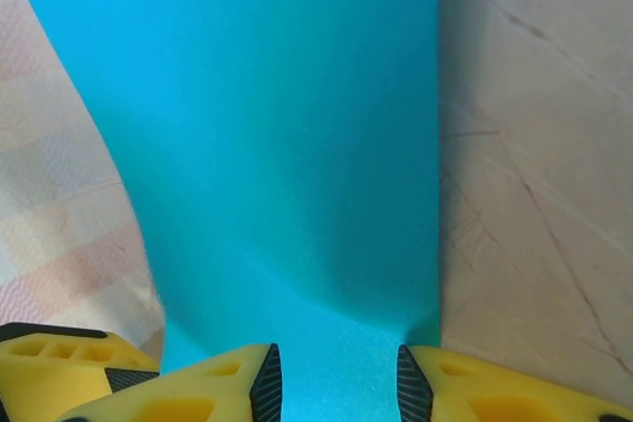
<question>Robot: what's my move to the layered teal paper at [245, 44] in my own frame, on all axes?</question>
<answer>It needs 1.7 cm to the left, 5.9 cm up and 1.7 cm forward.</answer>
